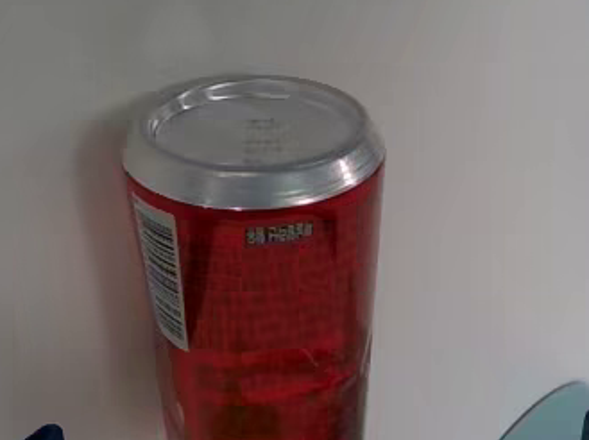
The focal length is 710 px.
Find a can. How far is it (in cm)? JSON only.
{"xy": [255, 304], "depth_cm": 13.2}
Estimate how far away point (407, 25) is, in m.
0.191
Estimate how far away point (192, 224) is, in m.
0.123
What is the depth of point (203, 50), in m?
0.154
